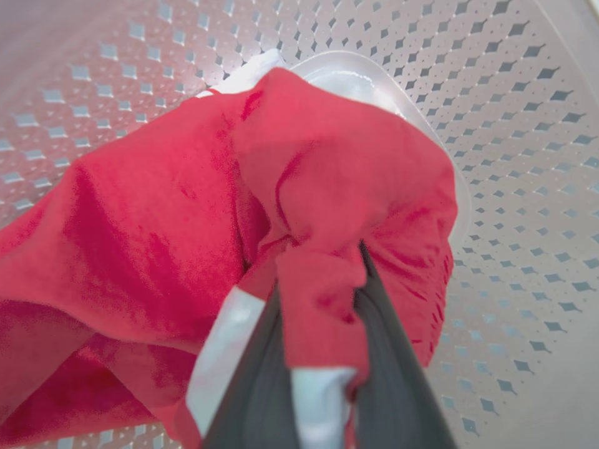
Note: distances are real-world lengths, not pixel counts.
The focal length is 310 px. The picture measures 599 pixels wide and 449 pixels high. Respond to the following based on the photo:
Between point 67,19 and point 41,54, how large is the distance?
0.042ft

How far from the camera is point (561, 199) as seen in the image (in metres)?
0.168

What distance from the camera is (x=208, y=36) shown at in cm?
12.8

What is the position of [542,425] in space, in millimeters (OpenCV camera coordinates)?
(107, 90, 126)

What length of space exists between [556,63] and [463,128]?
7.2 centimetres

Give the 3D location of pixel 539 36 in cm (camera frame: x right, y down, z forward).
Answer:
(11.3, -8.9, 12.9)

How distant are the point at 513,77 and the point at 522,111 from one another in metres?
0.021

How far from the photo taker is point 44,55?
89 millimetres

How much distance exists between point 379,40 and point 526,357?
20.2 centimetres

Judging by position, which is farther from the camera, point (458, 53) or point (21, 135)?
point (458, 53)

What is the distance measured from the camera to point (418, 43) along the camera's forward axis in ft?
0.581

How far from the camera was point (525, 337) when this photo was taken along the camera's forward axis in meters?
0.161

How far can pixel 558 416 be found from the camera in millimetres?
124

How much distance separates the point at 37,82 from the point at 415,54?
0.191 metres

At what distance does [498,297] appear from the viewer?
19.1 cm

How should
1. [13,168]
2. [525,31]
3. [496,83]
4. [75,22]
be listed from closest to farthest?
[75,22] → [13,168] → [525,31] → [496,83]

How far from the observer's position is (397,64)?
0.657ft

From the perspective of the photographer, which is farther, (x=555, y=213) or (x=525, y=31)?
(x=555, y=213)

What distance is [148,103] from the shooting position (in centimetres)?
13.7

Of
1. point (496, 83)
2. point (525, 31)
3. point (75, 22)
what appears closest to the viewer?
point (75, 22)

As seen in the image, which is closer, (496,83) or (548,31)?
(548,31)

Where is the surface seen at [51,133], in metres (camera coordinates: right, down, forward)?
(-0.089, -0.033, 0.111)
